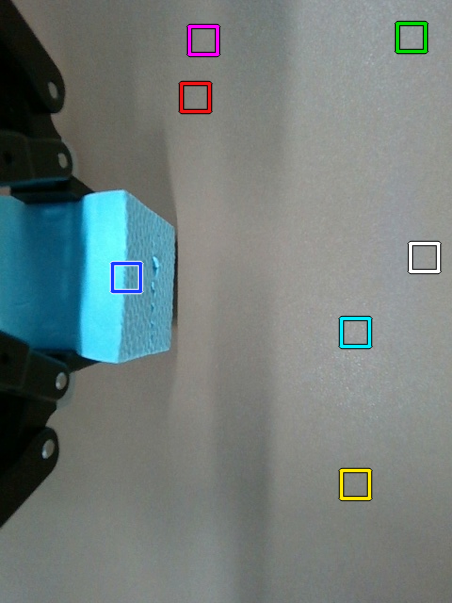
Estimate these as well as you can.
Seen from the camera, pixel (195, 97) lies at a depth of 17.0 cm.
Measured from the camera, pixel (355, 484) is 18.6 cm away.
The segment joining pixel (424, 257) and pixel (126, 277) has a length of 12.8 cm.
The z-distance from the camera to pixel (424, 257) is 16.0 cm.
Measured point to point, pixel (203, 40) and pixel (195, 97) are 2.4 cm apart.
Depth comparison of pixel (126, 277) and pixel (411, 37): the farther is pixel (411, 37).
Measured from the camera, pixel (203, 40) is 16.5 cm away.
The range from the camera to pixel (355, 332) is 17.3 cm.
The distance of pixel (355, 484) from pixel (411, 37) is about 20.5 cm.
